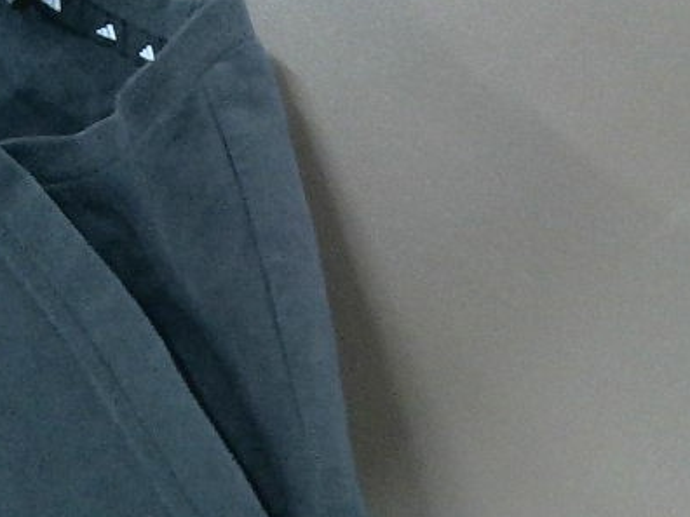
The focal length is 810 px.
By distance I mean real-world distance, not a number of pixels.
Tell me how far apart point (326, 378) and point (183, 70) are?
0.10 m

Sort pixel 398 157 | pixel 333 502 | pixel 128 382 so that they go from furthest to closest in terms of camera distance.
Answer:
pixel 398 157, pixel 128 382, pixel 333 502

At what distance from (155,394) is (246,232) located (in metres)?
0.05

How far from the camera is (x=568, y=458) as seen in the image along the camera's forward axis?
9.05 inches

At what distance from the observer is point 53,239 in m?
0.23

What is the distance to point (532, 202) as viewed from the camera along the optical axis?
22.9 cm

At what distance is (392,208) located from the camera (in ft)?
0.77

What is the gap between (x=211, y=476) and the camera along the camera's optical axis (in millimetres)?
201

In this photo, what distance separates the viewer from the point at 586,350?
0.23 metres

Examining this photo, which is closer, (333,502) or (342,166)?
(333,502)

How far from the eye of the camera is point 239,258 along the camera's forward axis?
0.21 metres

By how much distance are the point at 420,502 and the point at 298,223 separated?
9.0 cm

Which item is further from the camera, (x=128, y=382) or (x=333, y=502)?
(x=128, y=382)

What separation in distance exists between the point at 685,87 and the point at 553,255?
0.187 ft

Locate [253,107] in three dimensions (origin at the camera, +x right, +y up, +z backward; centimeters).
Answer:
(-2.5, 4.1, -21.6)

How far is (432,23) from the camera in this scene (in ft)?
0.76

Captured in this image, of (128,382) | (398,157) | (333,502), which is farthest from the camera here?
(398,157)

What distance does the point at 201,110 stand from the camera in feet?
0.72

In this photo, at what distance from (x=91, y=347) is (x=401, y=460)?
0.09 meters

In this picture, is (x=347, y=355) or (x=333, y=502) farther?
(x=347, y=355)

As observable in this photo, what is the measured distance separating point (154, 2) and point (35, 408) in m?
0.12

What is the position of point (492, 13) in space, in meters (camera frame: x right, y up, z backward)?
(0.041, 0.069, -0.229)

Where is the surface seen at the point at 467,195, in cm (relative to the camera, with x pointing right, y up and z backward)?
(3.5, 1.8, -23.1)
